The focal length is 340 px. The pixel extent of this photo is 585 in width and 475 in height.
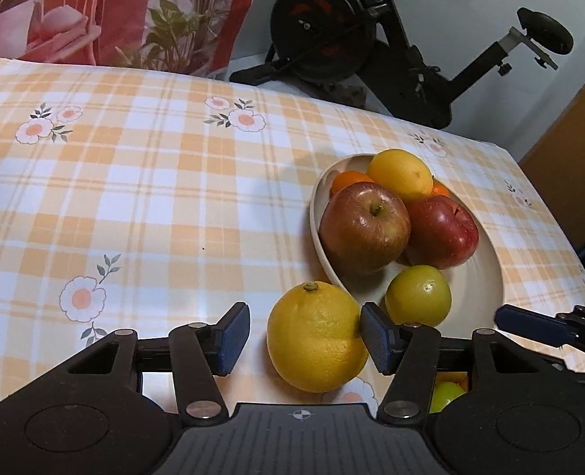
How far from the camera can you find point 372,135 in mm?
392

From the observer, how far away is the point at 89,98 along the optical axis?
27.4cm

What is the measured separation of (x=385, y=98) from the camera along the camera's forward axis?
3.926ft

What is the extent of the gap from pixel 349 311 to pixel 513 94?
142.0 cm

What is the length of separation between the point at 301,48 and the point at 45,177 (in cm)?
127.2

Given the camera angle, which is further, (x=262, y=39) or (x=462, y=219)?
(x=262, y=39)

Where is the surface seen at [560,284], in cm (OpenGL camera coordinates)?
(36.9, -6.8, -35.4)

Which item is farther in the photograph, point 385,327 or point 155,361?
point 385,327

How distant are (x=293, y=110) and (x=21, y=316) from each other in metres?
0.33

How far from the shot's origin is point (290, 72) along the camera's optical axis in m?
1.33

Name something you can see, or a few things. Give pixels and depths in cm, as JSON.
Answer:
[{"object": "yellow citrus", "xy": [399, 173], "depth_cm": 26.7}, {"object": "exercise bike", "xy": [381, 29], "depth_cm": 108.5}, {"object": "green fruit", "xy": [417, 295], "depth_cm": 20.8}, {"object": "large yellow lemon", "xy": [316, 335], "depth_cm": 14.5}, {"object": "beige plate", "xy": [486, 272], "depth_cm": 28.6}]

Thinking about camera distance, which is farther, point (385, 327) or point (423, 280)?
point (423, 280)

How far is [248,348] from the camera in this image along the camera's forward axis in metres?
0.20

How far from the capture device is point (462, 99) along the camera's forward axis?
1.24 meters

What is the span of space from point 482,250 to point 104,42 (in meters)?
0.68

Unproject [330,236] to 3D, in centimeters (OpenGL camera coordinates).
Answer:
(2.5, 0.1, -21.7)

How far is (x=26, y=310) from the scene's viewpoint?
15.4 cm

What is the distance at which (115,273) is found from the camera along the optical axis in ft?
0.63
